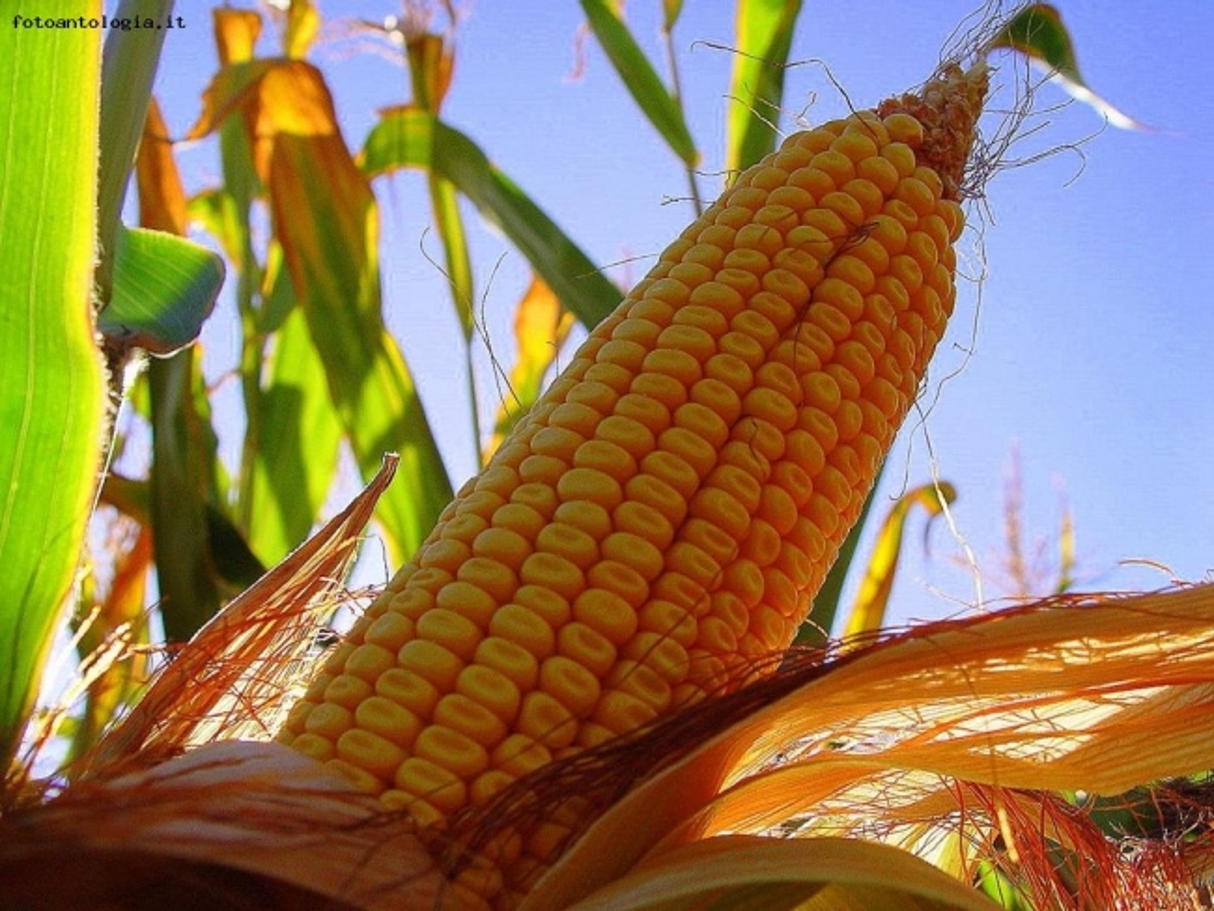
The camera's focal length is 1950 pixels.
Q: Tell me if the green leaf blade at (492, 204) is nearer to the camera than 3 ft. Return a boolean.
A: False
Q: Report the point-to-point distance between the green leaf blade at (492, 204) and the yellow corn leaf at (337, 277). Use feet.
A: 0.4 ft.
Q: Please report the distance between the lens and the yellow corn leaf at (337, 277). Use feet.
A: 4.5 ft.
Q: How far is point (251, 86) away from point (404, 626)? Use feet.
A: 2.2 ft.
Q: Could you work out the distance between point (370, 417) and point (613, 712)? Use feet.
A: 1.7 ft.
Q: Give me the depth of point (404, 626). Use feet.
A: 2.9 ft.
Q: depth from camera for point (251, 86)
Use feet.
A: 4.7 ft.
